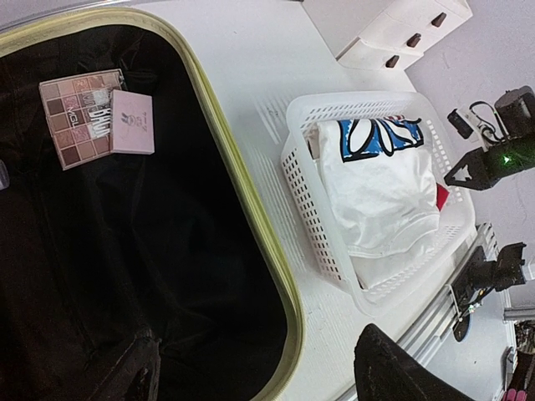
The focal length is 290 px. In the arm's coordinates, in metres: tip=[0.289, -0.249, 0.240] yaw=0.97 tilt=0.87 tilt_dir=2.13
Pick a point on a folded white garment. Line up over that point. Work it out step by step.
Folded white garment: pixel (376, 196)
Where the gripper would land: (173, 306)
Gap right in the picture: about 0.253 m
Gap up in the picture: about 0.142 m
Picture right, in the arm's axes = (cos(yaw), sin(yaw)) = (cos(0.97), sin(0.97)) = (0.565, 0.825)
Picture up, in the arm's axes = (-sin(yaw), cos(yaw)) = (-0.825, 0.565)
Move = gap right * picture right + gap up * picture up = 0.253 * (0.565, 0.825) + 0.142 * (-0.825, 0.565) = (0.026, 0.289) m
New position = tip + move = (0.289, -0.249) + (0.026, 0.289) = (0.315, 0.040) m
Distance to move = sqrt(0.026^2 + 0.289^2) = 0.290 m
Lined up before moving (within 0.02 m)? 0.290 >= 0.02, so no
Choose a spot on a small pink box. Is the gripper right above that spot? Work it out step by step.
Small pink box: pixel (132, 123)
Where the gripper would land: (173, 306)
Gap right in the picture: about -0.068 m
Gap up in the picture: about 0.192 m
Picture right, in the arm's axes = (cos(yaw), sin(yaw)) = (cos(0.97), sin(0.97)) = (0.565, 0.825)
Picture up, in the arm's axes = (-sin(yaw), cos(yaw)) = (-0.825, 0.565)
Move = gap right * picture right + gap up * picture up = -0.068 * (0.565, 0.825) + 0.192 * (-0.825, 0.565) = (-0.197, 0.052) m
New position = tip + move = (0.289, -0.249) + (-0.197, 0.052) = (0.092, -0.197) m
Distance to move = sqrt((-0.197)^2 + 0.052^2) = 0.204 m
Lined up (within 0.02 m)? 0.204 >= 0.02, so no
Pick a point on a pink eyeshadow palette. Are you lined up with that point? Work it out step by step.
Pink eyeshadow palette: pixel (79, 117)
Where the gripper would land: (173, 306)
Gap right in the picture: about -0.129 m
Gap up in the picture: about 0.183 m
Picture right, in the arm's axes = (cos(yaw), sin(yaw)) = (cos(0.97), sin(0.97)) = (0.565, 0.825)
Picture up, in the arm's axes = (-sin(yaw), cos(yaw)) = (-0.825, 0.565)
Move = gap right * picture right + gap up * picture up = -0.129 * (0.565, 0.825) + 0.183 * (-0.825, 0.565) = (-0.224, -0.003) m
New position = tip + move = (0.289, -0.249) + (-0.224, -0.003) = (0.065, -0.252) m
Distance to move = sqrt((-0.224)^2 + (-0.003)^2) = 0.224 m
Lined up (within 0.02 m)? 0.224 >= 0.02, so no
